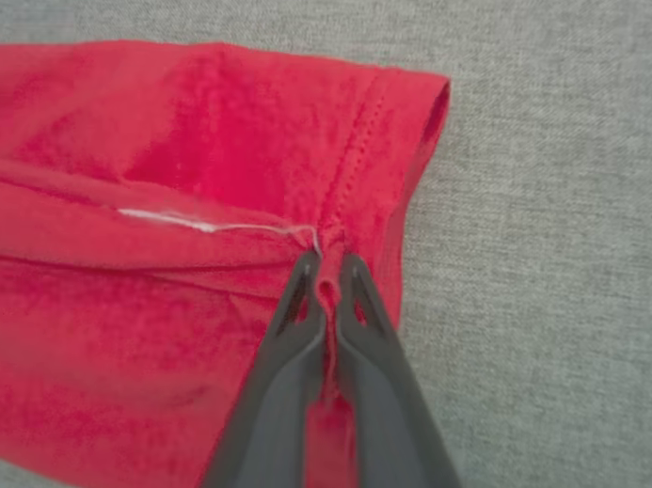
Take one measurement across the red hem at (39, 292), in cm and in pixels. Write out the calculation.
Actual size ≈ 13.1 cm
Endpoints: (4, 459), (93, 43)
Size in pixels = √((93 − 4)² + (459 − 43)²) = 425 px
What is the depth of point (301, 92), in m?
0.12
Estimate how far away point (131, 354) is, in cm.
12.7
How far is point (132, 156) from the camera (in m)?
0.13
